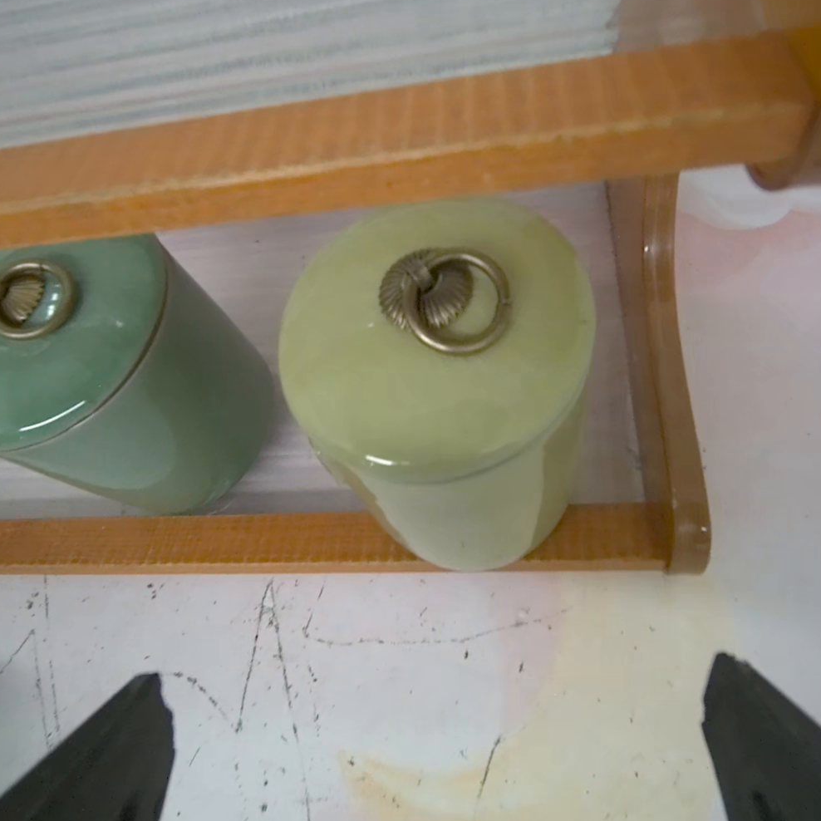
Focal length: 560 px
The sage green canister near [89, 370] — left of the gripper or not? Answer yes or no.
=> yes
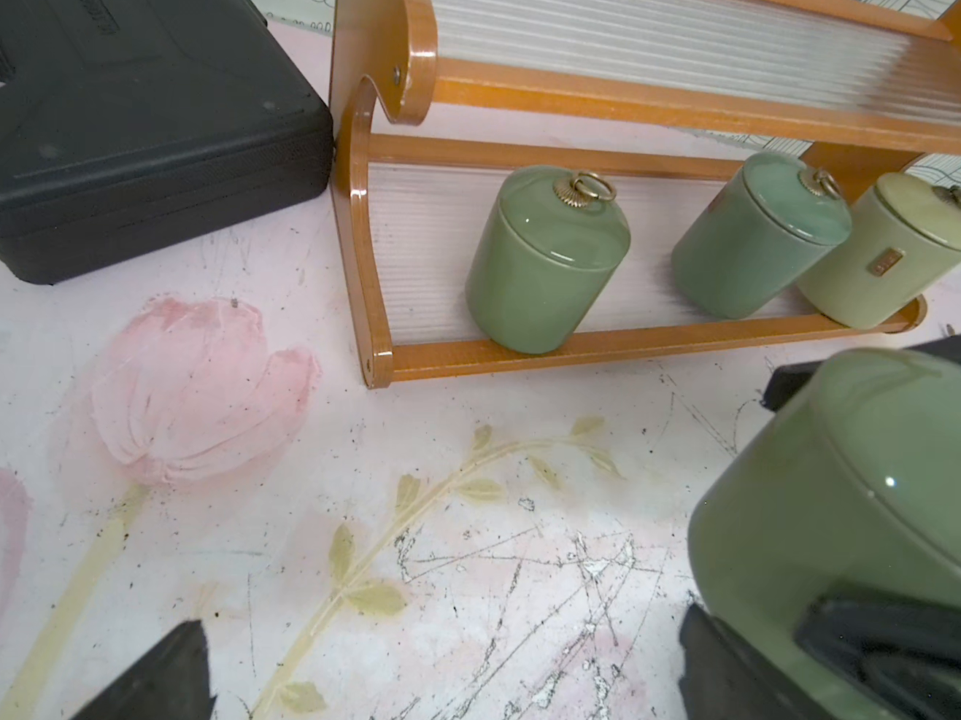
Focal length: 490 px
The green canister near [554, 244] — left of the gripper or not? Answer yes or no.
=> no
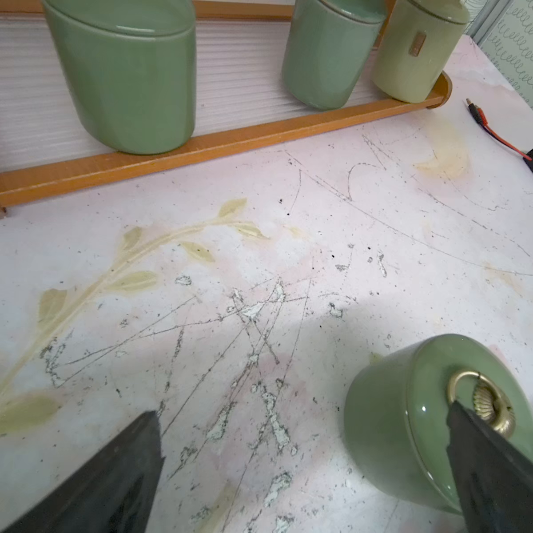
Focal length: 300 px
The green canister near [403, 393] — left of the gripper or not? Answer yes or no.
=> no
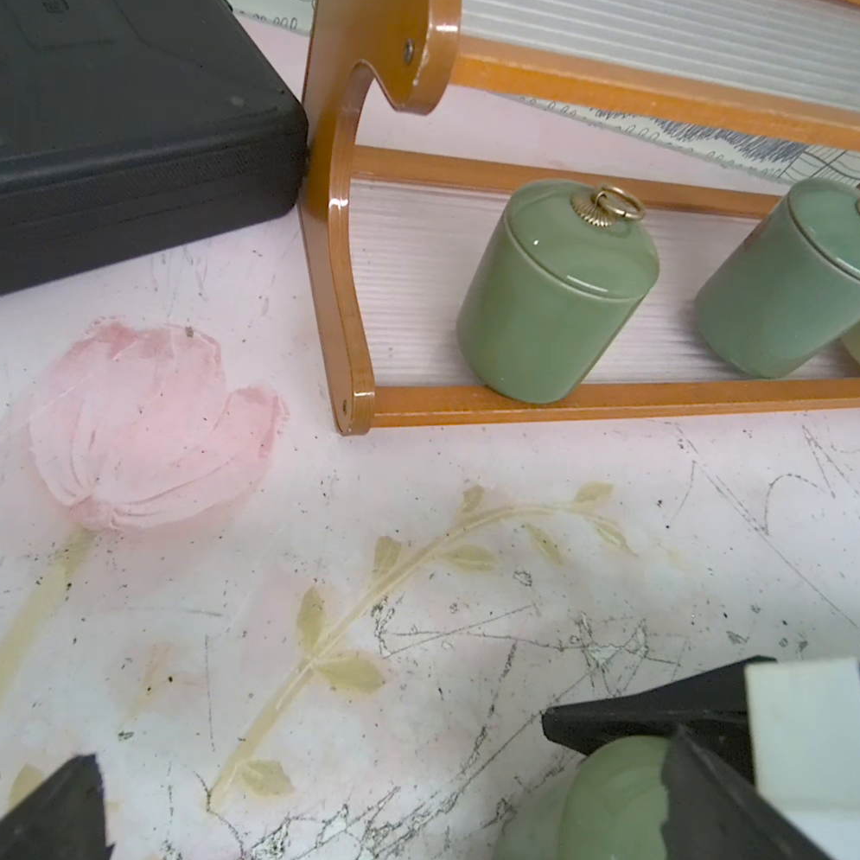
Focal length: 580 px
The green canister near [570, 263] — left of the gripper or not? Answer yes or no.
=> no
